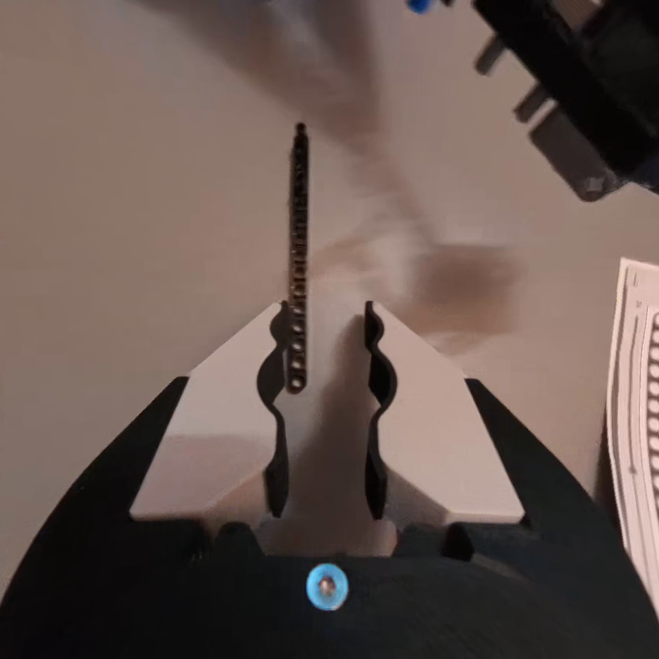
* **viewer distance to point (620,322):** 16.7 cm.
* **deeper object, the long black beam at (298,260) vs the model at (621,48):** The long black beam.
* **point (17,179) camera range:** 17.0 cm.
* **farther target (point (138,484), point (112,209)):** Point (112,209).
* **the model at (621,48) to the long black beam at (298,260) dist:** 12.1 cm.
